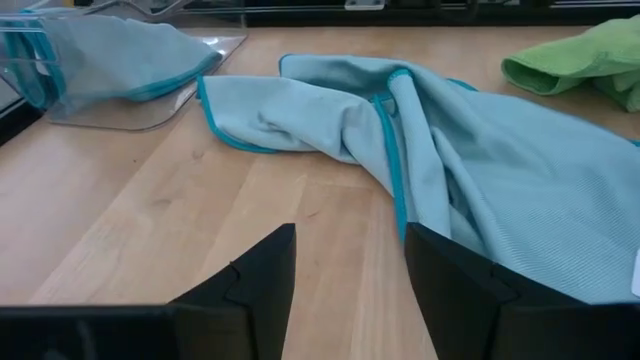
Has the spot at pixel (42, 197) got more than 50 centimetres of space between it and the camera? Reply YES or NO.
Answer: NO
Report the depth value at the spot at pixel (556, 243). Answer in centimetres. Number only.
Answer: 17.8
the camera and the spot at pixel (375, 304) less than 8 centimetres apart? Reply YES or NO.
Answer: NO
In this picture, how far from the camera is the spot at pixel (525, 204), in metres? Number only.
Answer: 0.198
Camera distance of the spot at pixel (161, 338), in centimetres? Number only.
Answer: 3.5
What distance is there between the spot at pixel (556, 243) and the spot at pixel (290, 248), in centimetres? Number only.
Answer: 16.6
